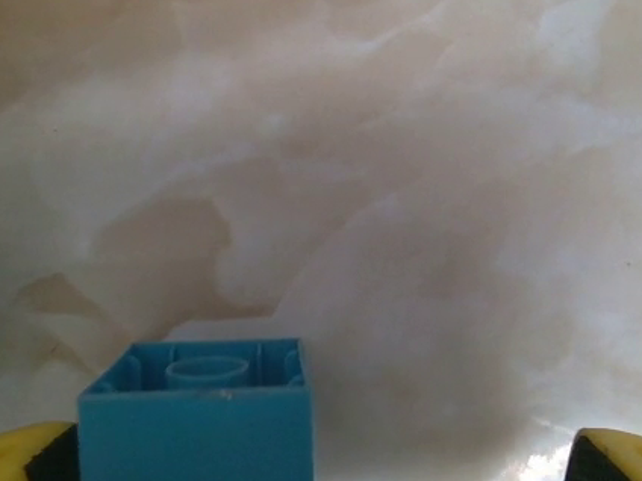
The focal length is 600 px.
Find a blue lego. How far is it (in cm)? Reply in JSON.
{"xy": [197, 428], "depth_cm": 7.9}
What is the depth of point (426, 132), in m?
0.113
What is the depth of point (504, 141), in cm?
11.5
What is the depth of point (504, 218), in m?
0.115
